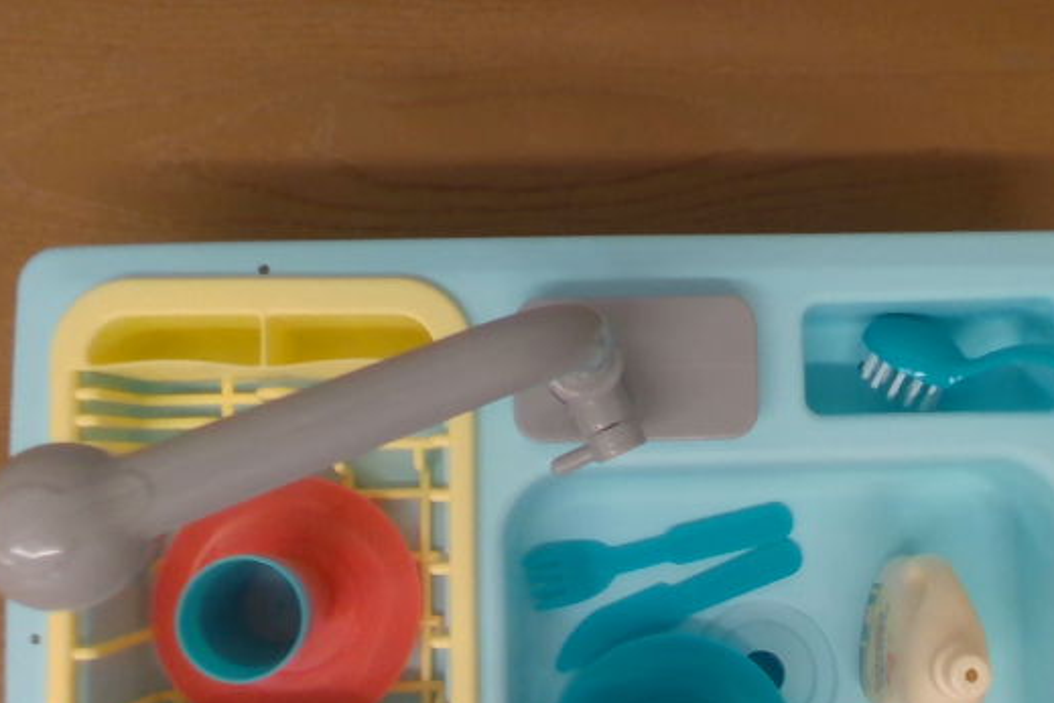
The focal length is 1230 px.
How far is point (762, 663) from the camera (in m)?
0.492
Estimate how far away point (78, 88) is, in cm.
53.6
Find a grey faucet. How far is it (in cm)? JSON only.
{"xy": [74, 519], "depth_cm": 22.8}
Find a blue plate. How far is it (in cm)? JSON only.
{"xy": [661, 677], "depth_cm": 47.9}
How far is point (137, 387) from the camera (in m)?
0.450
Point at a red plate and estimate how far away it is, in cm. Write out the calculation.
Pixel: (313, 525)
Edge pixels: (165, 665), (417, 567)
Size in pixels = sqrt((417 - 165)**2 + (665 - 567)**2) = 270 px
Actual size ~ 9.6 cm
Distance from the camera = focal length * actual size / size in pixels = 1230 * 9.6 / 270 = 43.7 cm
